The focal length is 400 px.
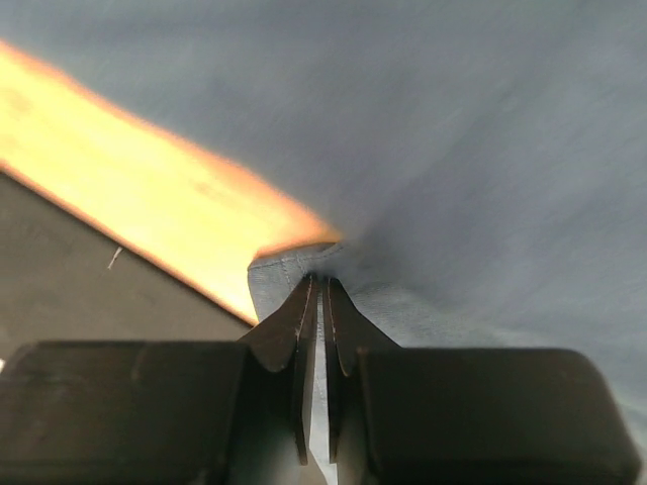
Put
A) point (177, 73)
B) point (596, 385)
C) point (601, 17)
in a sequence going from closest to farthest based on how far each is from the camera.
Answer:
point (596, 385), point (601, 17), point (177, 73)

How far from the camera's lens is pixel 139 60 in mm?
120

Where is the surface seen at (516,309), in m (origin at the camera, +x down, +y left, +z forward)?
(0.024, -0.067, 0.139)

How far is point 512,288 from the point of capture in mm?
135

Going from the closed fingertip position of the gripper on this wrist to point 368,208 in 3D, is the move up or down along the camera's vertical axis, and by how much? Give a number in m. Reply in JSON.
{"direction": "up", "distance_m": 0.029}

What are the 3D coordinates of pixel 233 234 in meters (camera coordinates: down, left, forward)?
(-0.003, 0.034, 0.147)

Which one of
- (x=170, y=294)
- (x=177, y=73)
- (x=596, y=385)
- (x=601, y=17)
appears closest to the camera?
(x=596, y=385)

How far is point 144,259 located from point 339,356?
11.3cm

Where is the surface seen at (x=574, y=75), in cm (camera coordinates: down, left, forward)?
(-4.4, -6.6, 10.3)

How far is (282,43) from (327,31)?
0.01 meters

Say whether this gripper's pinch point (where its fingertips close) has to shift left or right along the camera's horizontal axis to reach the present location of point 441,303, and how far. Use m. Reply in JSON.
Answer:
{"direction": "right", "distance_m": 0.045}

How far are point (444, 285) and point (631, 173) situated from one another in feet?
0.21

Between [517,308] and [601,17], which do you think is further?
[517,308]

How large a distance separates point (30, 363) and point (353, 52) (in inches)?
4.08

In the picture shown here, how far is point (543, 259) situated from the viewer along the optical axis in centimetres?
12.8

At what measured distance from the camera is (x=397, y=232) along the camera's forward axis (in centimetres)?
13.2

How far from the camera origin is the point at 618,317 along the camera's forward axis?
13.5cm

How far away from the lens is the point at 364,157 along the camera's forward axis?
0.12m

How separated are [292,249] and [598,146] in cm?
10.0

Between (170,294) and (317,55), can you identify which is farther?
(170,294)

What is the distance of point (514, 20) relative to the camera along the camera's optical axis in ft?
0.33

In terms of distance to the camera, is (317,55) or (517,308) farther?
(517,308)

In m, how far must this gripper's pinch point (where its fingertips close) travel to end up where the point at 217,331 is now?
0.05

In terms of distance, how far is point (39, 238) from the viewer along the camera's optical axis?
162 mm

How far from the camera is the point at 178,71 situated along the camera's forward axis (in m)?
0.12

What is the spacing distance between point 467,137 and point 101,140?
4.79 inches

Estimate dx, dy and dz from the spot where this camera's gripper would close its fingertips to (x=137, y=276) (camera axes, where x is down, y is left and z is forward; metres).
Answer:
(-0.004, 0.075, 0.014)
